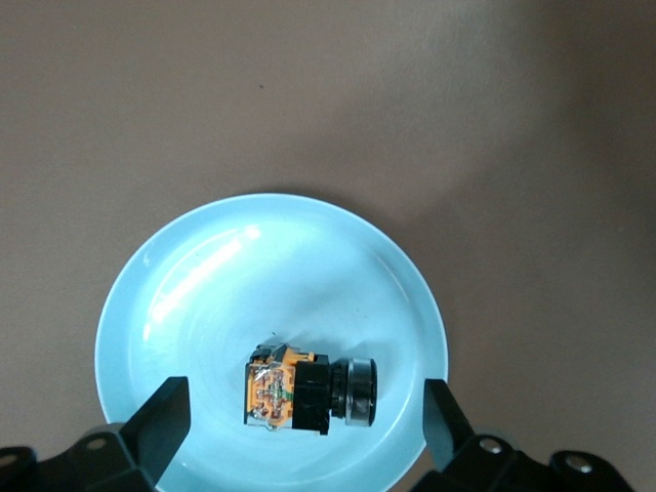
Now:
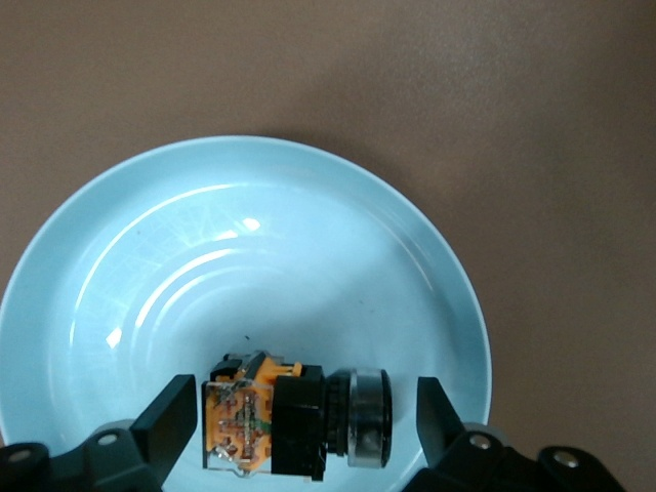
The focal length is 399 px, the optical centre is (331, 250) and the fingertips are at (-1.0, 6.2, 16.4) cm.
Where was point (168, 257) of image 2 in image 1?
[218, 274]
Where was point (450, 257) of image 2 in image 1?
[421, 280]
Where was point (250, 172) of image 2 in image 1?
[276, 216]
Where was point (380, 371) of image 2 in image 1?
[370, 359]
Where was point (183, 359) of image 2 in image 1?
[226, 347]
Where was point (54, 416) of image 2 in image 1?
[131, 386]
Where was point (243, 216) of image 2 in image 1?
[273, 245]
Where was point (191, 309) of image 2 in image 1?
[232, 311]
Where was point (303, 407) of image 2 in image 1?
[315, 383]
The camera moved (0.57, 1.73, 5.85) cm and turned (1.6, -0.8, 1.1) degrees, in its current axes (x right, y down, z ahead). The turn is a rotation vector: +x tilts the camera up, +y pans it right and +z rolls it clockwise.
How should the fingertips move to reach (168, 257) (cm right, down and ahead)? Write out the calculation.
Match in image 1: (218, 274)
Lens distortion: small
Corrected for the turn = (218, 274) rotated by (-1.6, 0.8, -1.1) degrees = (224, 287)
Shift in x = 224 − 168 = 56 px
Pixels from centre = 224 − 331 = -107 px
Depth = (focal length × move right − pixels from centre × move ahead) ÷ shift = (399 × 0.57 − (-107) × 5.85) ÷ 56 = (227.43 − (-625.95)) ÷ 56 = 853.38 ÷ 56 = 15.2 cm
Right of the camera = (x − centre x) × depth ÷ focal length = (168 − 331) × 15.2 ÷ 399 = -6.2 cm
Down from the camera = (y − centre y) × depth ÷ focal length = (257 − 250) × 15.2 ÷ 399 = 0.3 cm
From the fingertips = (right, down, depth) − fingertips = (-6.2, 0.3, 15.2) − (-1.0, 6.2, 16.4) = (-5.2, -5.9, -1.2) cm
If I closed now, would that point be between the fingertips? no
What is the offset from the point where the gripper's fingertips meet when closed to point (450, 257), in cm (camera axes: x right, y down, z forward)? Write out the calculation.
Match in image 1: (421, 280)
Lens distortion: small
Corrected for the turn = (421, 280) rotated by (-1.6, 0.8, -1.1) degrees = (428, 290)
Shift in y = 290 − 257 = 33 px
Pixels from centre = 290 − 250 = 40 px
Depth = (focal length × move down − pixels from centre × move ahead) ÷ shift = (399 × 1.73 − 40 × 5.85) ÷ 33 = (690.27 − 234) ÷ 33 = 456.27 ÷ 33 = 13.8 cm
Right of the camera = (x − centre x) × depth ÷ focal length = (450 − 331) × 13.8 ÷ 399 = 4.1 cm
Down from the camera = (y − centre y) × depth ÷ focal length = (257 − 250) × 13.8 ÷ 399 = 0.2 cm
From the fingertips = (right, down, depth) − fingertips = (4.1, 0.2, 13.8) − (-1.0, 6.2, 16.4) = (5.1, -6.0, -2.6) cm
If I closed now, would that point be between the fingertips? no
